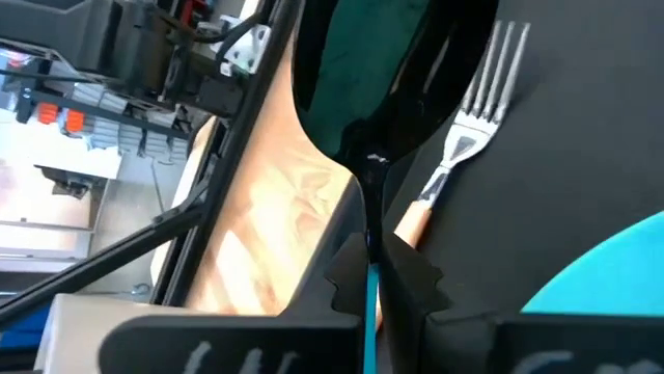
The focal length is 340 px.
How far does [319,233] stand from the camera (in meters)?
0.243

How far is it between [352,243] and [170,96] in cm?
29.4

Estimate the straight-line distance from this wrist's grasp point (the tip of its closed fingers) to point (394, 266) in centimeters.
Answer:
3.0

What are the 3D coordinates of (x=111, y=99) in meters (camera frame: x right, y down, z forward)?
(-1.323, -0.534, 1.990)

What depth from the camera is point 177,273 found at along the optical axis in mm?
404

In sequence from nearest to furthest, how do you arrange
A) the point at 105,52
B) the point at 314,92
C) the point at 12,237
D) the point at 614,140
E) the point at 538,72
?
the point at 314,92, the point at 614,140, the point at 538,72, the point at 105,52, the point at 12,237

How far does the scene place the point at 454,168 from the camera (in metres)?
0.170

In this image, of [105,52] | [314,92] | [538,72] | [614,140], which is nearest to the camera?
[314,92]

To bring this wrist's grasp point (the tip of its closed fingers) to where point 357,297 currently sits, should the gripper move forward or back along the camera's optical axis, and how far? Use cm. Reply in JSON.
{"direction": "back", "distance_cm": 4.4}

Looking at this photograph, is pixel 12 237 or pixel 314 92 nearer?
pixel 314 92

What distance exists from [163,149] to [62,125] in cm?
54.3

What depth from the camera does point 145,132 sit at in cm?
216.7

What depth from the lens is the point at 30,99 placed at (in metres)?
1.778

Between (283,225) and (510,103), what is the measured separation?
0.190 metres

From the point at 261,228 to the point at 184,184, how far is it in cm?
25.6

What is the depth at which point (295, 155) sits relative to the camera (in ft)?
0.937

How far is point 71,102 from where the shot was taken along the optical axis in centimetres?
187.8

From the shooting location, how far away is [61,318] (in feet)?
0.813

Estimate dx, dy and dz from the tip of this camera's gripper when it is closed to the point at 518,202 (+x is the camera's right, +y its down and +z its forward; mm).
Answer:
(69, -13, 34)

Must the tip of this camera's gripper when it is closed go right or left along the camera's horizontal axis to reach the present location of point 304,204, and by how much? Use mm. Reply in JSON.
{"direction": "left", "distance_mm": 33}

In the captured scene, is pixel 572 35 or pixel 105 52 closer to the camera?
pixel 572 35

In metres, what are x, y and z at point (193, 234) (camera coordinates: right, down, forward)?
(-0.162, 0.053, 0.389)

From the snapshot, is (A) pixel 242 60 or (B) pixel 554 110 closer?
(B) pixel 554 110

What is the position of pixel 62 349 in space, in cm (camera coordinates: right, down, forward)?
(-18.9, 11.2, 23.3)

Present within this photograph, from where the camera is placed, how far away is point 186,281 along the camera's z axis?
1.338 feet
